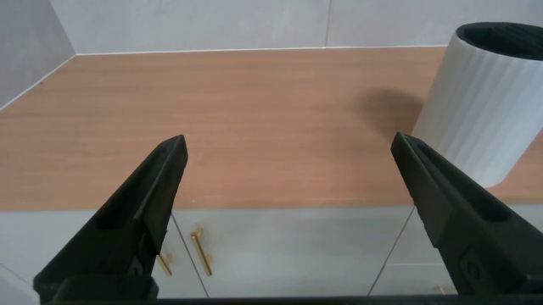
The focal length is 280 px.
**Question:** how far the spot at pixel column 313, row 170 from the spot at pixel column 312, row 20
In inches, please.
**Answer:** 21.6 inches

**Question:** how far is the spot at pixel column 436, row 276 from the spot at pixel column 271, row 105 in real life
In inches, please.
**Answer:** 22.5 inches

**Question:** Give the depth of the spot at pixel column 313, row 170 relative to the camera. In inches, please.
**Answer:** 17.6 inches

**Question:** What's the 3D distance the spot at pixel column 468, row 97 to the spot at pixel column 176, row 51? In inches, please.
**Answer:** 31.0 inches

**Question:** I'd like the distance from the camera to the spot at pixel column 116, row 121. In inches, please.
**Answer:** 22.3 inches

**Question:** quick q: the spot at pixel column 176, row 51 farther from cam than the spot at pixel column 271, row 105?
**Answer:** yes

